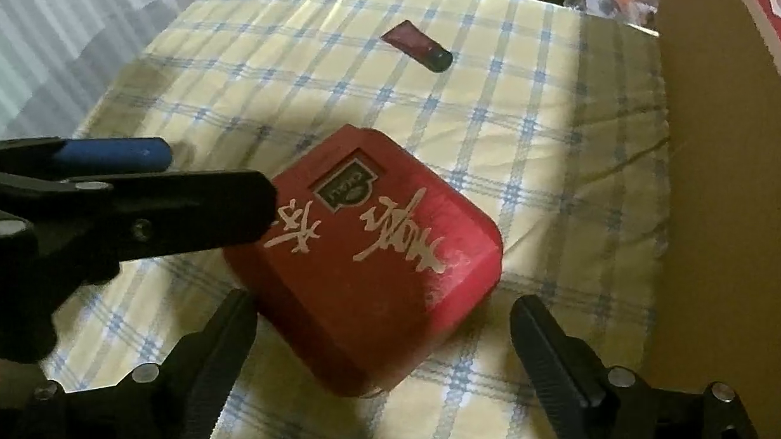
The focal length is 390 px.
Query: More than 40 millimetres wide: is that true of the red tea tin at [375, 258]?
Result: yes
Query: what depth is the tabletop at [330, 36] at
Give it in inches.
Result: 10.6 inches
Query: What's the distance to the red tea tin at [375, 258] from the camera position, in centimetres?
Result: 11.3 centimetres
